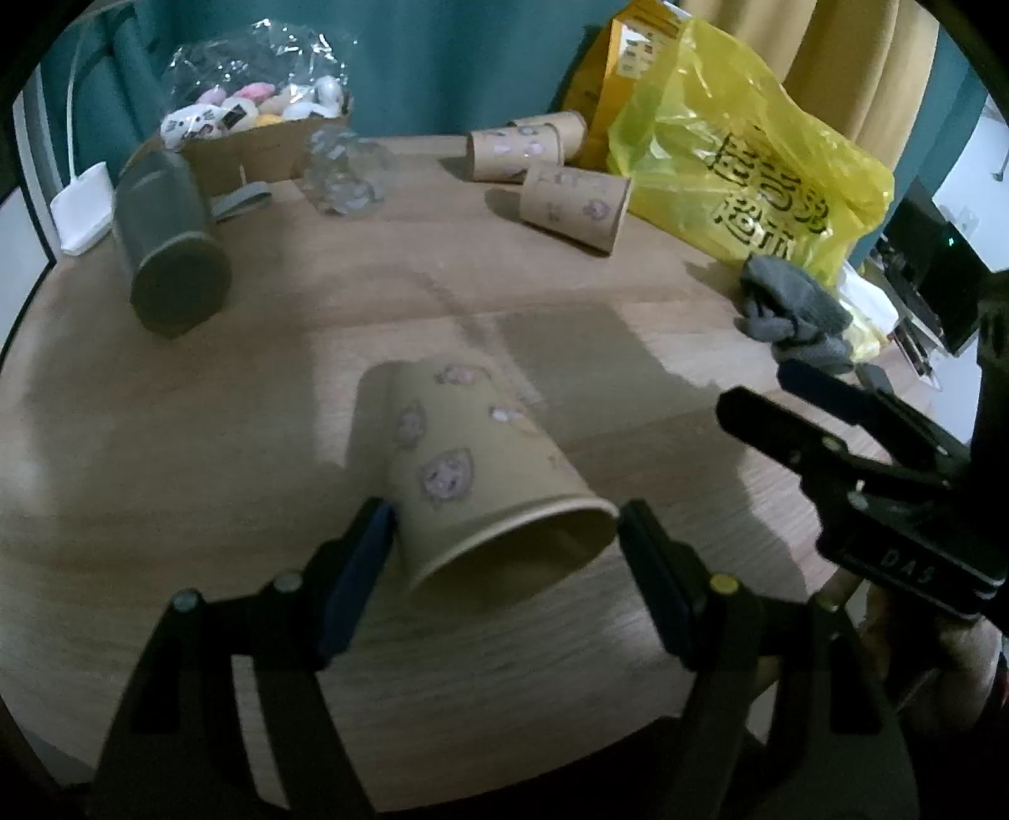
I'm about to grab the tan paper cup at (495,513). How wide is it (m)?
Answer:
0.057 m.
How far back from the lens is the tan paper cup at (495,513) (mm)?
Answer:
94 mm.
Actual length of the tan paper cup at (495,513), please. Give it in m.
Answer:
0.094 m.
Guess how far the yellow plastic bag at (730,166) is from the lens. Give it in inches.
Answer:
11.9 in.
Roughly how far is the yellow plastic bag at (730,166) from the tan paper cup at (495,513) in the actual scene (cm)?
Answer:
43.1 cm.
